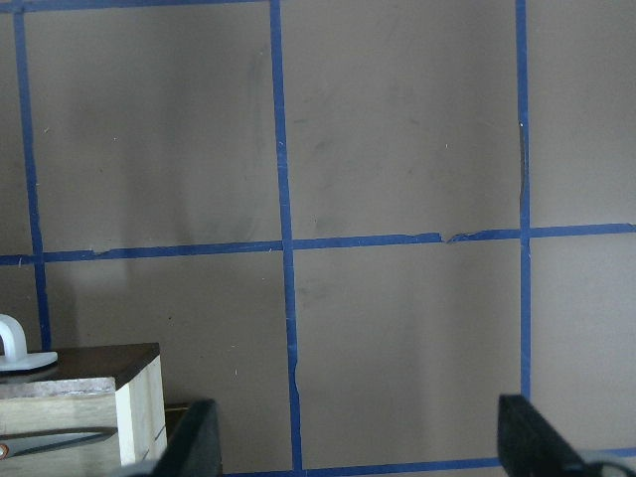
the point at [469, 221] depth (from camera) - 46 cm
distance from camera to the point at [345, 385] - 47 cm
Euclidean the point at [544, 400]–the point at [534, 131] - 28 cm
